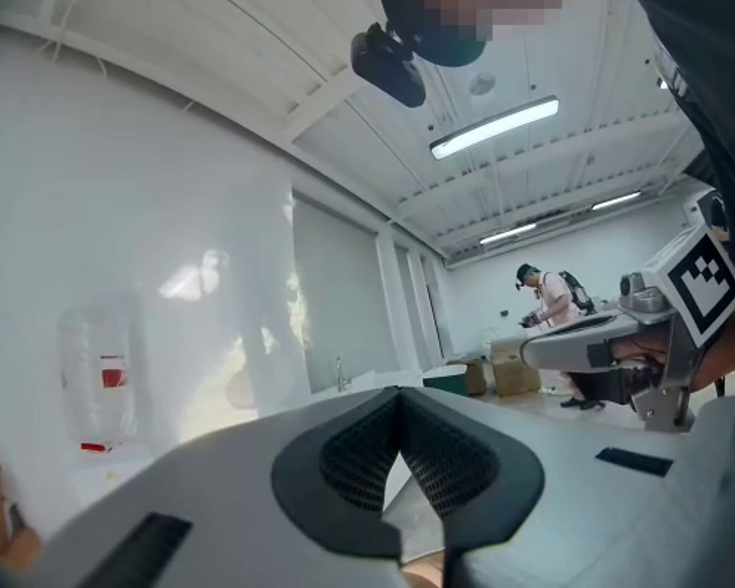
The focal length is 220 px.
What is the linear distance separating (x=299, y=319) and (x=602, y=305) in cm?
582.0

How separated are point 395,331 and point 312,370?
1.556 m

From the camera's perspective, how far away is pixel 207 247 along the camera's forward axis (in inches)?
46.92

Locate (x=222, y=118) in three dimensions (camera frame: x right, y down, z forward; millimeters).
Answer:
(-1188, -1348, 1328)

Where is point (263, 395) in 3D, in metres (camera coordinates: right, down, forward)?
(-0.644, 0.622, 1.275)

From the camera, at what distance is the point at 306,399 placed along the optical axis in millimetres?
1511

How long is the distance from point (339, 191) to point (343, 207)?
0.718ft

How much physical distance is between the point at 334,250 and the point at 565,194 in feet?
14.577

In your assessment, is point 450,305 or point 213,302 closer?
point 213,302

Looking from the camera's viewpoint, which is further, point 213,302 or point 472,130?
point 472,130

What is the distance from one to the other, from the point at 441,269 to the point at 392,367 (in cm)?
310.3

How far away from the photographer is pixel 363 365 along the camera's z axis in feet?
7.768

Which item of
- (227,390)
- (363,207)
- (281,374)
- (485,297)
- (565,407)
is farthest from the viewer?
(485,297)

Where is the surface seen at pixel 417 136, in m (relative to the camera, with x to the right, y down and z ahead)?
(0.484, -1.629, 1.947)

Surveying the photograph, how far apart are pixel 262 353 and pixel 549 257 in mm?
5786

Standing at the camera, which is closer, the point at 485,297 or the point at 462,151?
the point at 462,151

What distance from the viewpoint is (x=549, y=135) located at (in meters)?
1.814

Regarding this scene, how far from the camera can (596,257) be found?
3.507 m

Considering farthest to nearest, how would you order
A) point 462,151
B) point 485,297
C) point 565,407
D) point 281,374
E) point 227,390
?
point 485,297 → point 462,151 → point 565,407 → point 281,374 → point 227,390

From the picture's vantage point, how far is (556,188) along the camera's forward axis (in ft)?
9.751

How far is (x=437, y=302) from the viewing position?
4638mm

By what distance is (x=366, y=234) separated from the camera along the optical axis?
3.150 meters

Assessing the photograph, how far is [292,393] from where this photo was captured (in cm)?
143.2
